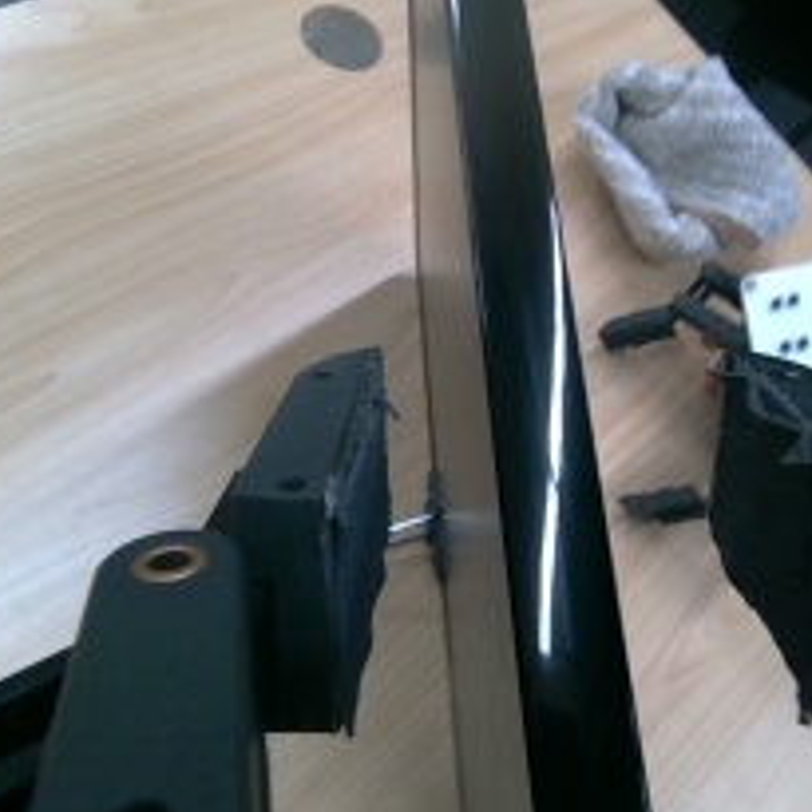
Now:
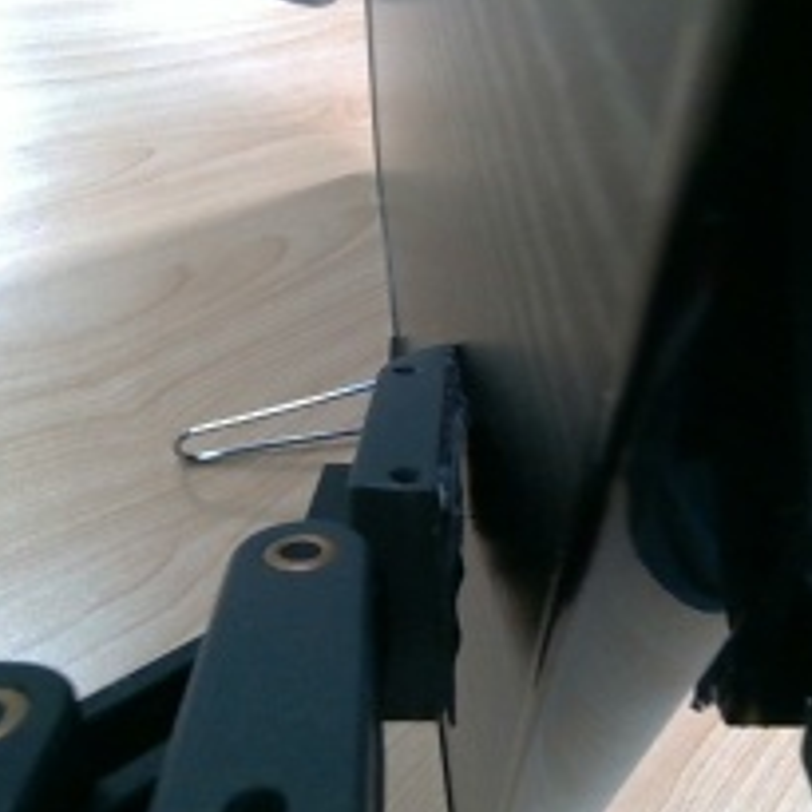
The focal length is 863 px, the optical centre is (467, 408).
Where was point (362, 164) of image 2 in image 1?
[404, 261]
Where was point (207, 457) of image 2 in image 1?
hidden
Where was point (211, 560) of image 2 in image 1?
hidden
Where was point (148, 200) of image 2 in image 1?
[236, 329]
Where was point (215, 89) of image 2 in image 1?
[281, 193]
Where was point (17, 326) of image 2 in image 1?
[155, 467]
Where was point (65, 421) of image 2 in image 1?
hidden
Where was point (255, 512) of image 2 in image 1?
hidden
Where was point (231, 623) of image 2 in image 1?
on the gripper
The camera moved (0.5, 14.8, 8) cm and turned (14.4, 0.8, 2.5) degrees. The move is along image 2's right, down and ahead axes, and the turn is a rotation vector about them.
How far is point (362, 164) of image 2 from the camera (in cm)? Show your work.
Match in image 1: (404, 261)
Lens distortion: small
Without the rotation = (404, 261) rotated by (-14.4, -0.8, -2.5) degrees = (391, 482)
Parallax in y = 482 - 164 = 318 px
Pixels from centre = 482 - 408 = 74 px
Depth = (focal length × move down - pixels from centre × move ahead) / parallax = (863 × 14.8 - 74 × 8) / 318 = (12772.4 - 592) / 318 = 12180.4 / 318 = 38.3 cm
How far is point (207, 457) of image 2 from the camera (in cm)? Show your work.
Match in image 1: hidden, so can't triangulate
Depth by eye ≈ 26.4 cm
